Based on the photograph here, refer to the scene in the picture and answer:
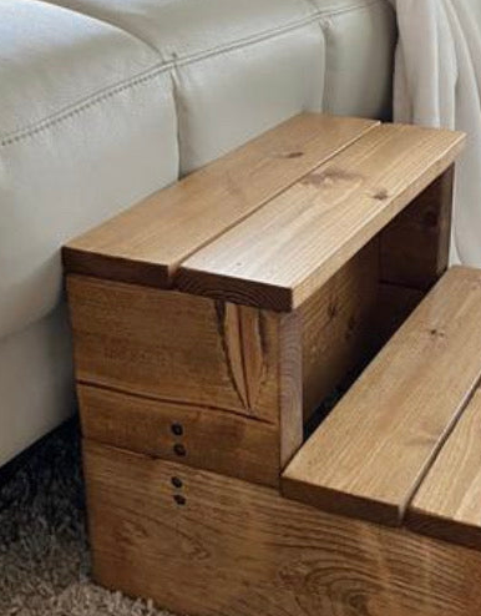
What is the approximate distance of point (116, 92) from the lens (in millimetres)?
962

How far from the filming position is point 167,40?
1043 mm

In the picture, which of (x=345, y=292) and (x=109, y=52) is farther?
(x=345, y=292)

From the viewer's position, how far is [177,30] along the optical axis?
1.06 meters

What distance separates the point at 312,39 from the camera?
4.14 feet

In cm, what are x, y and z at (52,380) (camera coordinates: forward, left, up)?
(103, 18, -7)

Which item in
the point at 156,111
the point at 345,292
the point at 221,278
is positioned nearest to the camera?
the point at 221,278

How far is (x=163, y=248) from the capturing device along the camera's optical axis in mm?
902

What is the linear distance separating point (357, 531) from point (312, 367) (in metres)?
0.29

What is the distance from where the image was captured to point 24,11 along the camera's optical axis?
994mm

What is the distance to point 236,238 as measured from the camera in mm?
922

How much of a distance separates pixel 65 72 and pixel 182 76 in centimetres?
15

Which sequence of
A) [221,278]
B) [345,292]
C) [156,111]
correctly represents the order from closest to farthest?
[221,278] → [156,111] → [345,292]

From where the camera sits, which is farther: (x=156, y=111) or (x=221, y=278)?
(x=156, y=111)

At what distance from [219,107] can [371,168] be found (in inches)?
6.9

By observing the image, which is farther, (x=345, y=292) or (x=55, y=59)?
(x=345, y=292)

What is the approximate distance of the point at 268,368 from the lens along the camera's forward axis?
876mm

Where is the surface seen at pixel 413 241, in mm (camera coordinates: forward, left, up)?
(1240, -207, 80)

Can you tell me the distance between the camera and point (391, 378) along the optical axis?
1.03 metres

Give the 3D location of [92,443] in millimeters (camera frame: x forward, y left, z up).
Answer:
(1006, 137, -125)

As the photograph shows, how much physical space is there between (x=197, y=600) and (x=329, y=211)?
0.39m

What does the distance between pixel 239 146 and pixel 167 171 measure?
0.44 feet

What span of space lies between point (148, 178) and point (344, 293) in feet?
0.98
